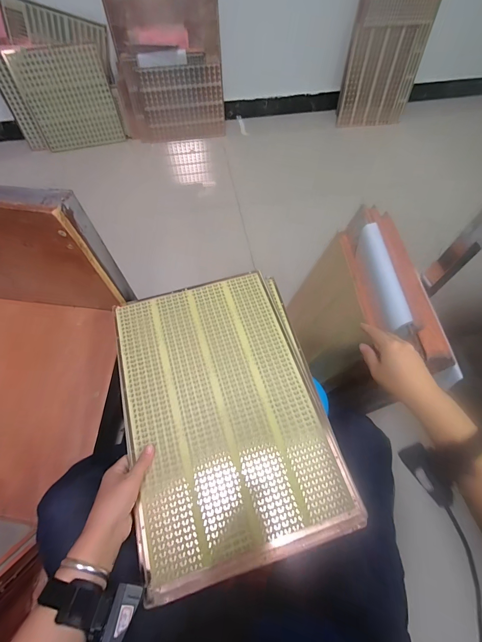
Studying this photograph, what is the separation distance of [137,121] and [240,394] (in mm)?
1480

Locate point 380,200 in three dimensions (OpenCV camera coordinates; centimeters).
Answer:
(80.2, -69.0, 170.0)

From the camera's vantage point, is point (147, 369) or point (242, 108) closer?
point (147, 369)

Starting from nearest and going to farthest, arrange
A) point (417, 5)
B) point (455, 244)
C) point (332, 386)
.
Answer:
point (455, 244)
point (332, 386)
point (417, 5)

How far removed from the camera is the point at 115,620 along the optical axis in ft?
1.04

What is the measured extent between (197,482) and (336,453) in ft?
0.69

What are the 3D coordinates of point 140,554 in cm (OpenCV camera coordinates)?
(-13.2, 30.7, 38.9)

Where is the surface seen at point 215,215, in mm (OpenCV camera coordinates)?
(-176, -719, 2019)

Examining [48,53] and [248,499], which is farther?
[48,53]

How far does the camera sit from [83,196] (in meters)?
1.60

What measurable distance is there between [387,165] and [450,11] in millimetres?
965

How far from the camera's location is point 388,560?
42.3cm

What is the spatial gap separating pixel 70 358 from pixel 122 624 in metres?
0.43

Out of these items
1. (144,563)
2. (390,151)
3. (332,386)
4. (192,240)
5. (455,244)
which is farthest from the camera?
(192,240)

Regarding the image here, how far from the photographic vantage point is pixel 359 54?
4.298ft

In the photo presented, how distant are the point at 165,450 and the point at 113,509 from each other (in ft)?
0.32

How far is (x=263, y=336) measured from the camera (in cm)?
53.5

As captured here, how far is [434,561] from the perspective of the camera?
1.663 ft

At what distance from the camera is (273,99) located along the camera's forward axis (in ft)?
4.84

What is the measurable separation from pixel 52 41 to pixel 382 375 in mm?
1714

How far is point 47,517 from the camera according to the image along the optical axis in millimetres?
403

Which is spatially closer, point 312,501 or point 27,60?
point 312,501

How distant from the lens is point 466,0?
160.8cm
